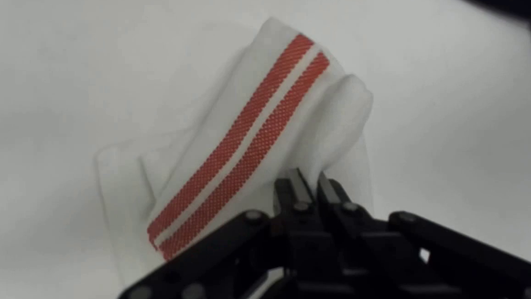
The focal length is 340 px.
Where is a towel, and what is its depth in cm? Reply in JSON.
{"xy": [277, 121], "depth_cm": 19.5}
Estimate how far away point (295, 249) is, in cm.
9.9
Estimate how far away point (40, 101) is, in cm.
23.9
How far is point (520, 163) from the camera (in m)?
0.254
